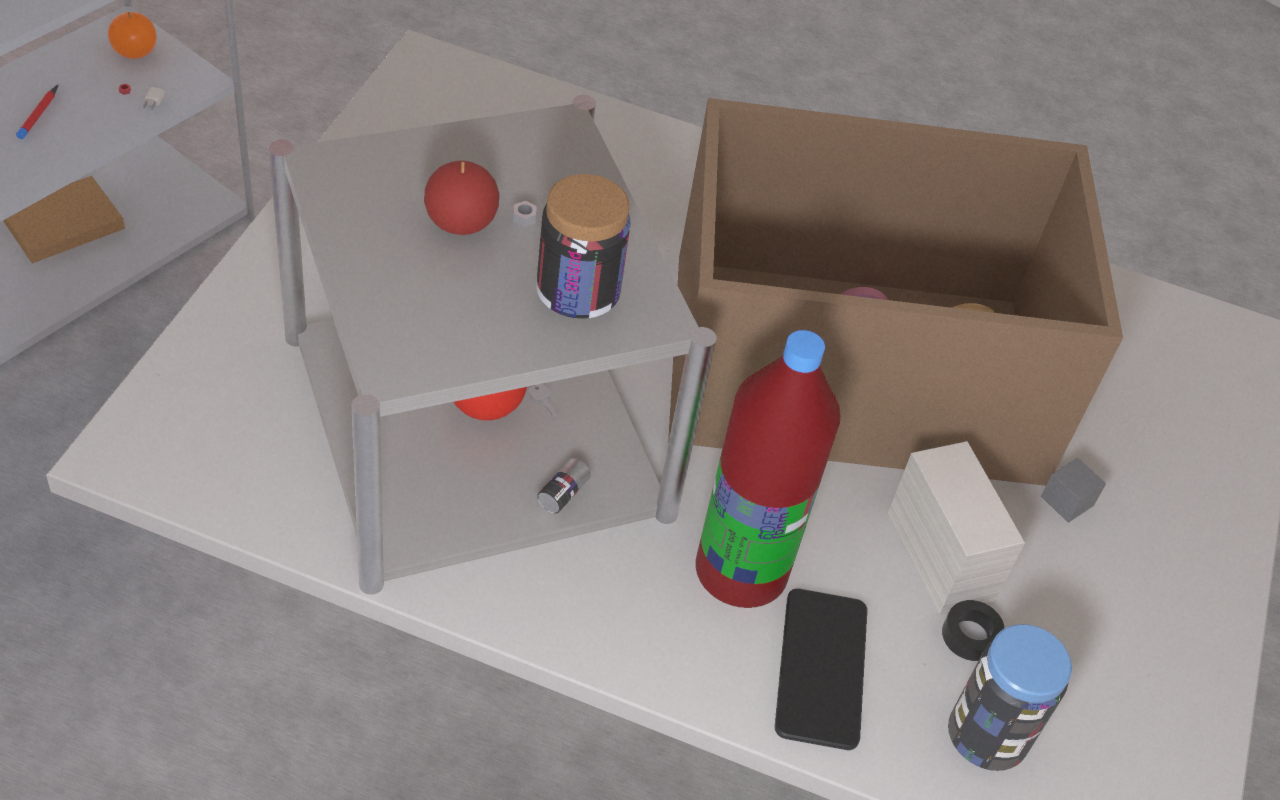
<question>Determine the distance from the cube seen at (1073, 489) to the battery seen at (564, 485). Tell me briefly.</question>
<answer>Roughly 0.49m.</answer>
<question>please estimate depth for the battery seen at (564, 485)
Tell me briefly.</question>
<answer>About 1.46m.</answer>
<question>Need depth of the cube seen at (1073, 489) from the camera. Tell me briefly.</question>
<answer>Maybe 1.53m.</answer>
<question>Tell me the distance between the nut seen at (522, 217) and the phone seen at (822, 670). Tell me briefly.</question>
<answer>Approximately 0.48m.</answer>
<question>Who's closer to the camera, the point at (749, 435) or the point at (562, 436)? Answer in a sentence.</question>
<answer>The nearer one is the point at (749, 435).</answer>
<question>Could you estimate how far the nut seen at (522, 217) is from the camera? Tell me briefly.</question>
<answer>Somewhere near 1.37m.</answer>
